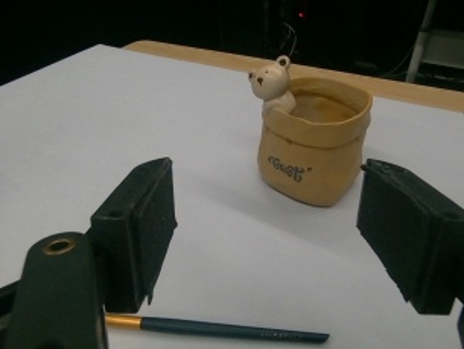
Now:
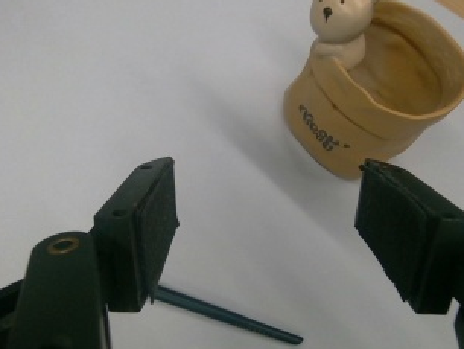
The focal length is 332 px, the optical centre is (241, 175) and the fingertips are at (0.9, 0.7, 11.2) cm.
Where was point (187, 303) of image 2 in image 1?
[198, 328]
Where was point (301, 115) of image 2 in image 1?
[271, 163]
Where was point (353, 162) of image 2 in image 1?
[322, 183]
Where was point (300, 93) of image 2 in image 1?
[265, 149]
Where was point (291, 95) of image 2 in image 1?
[260, 155]
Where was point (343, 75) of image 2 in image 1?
[285, 115]
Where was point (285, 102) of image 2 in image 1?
[258, 166]
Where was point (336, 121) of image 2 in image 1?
[295, 151]
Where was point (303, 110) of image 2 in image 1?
[271, 159]
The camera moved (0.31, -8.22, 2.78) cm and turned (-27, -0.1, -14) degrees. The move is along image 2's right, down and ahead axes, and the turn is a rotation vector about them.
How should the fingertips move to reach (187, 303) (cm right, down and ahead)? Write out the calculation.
Match in image 1: (198, 328)
Lens distortion: small
Without the rotation = (198, 328) rotated by (27, 0.1, 14) degrees = (188, 150)
Shift in y = 150 - 303 = -153 px
Pixels from centre = 150 - 175 = -25 px
Depth = (focal length · move down - pixels from centre · move ahead) / shift = (332 · (-8.22) - (-25) · 2.78) / (-153) = (-2729.04 - (-69.5)) / (-153) = -2659.54 / (-153) = 17.4 cm
Right of the camera = (x - centre x) · depth / focal length = (187 - 241) · 17.4 / 332 = -2.8 cm
Down from the camera = (y - centre y) · depth / focal length = (303 - 175) · 17.4 / 332 = 6.7 cm
From the fingertips = (right, down, depth) - fingertips = (-2.8, 6.7, 17.4) - (0.9, 0.7, 11.2) = (-3.7, 6.0, 6.2) cm
Between the fingers? no
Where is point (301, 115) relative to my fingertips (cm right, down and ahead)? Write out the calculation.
Match in image 1: (271, 163)
Lens distortion: small
Without the rotation = (271, 163) rotated by (27, 0.1, 14) degrees = (299, 2)
Shift in y = 2 - 115 = -113 px
Pixels from centre = 2 - 175 = -173 px
Depth = (focal length · move down - pixels from centre · move ahead) / shift = (332 · (-8.22) - (-173) · 2.78) / (-113) = (-2729.04 - (-480.94)) / (-113) = -2248.1 / (-113) = 19.9 cm
Right of the camera = (x - centre x) · depth / focal length = (301 - 241) · 19.9 / 332 = 3.6 cm
Down from the camera = (y - centre y) · depth / focal length = (115 - 175) · 19.9 / 332 = -3.6 cm
From the fingertips = (right, down, depth) - fingertips = (3.6, -3.6, 19.9) - (0.9, 0.7, 11.2) = (2.7, -4.3, 8.7) cm
Between the fingers? no
